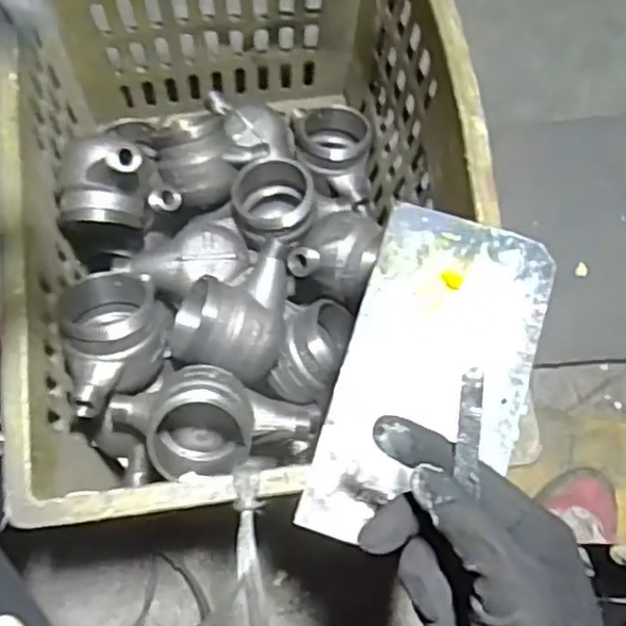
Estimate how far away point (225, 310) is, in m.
0.620
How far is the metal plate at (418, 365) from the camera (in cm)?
48.9
